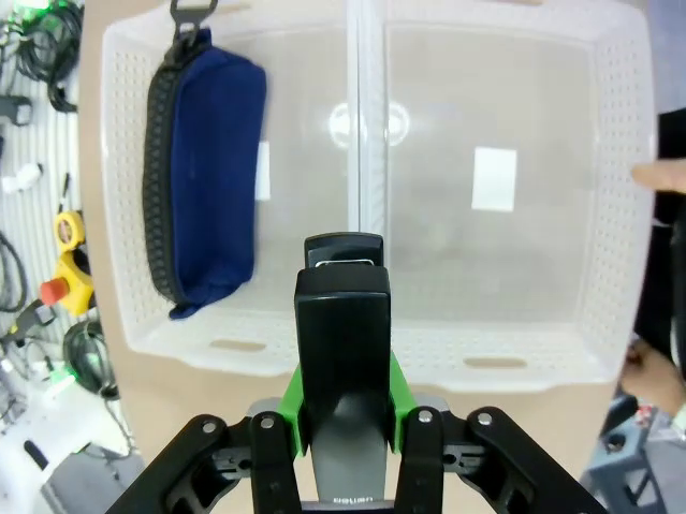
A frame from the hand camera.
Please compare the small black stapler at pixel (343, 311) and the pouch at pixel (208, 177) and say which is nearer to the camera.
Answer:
the small black stapler
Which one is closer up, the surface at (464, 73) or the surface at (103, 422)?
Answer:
the surface at (464, 73)
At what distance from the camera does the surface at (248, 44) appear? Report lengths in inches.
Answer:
12 inches
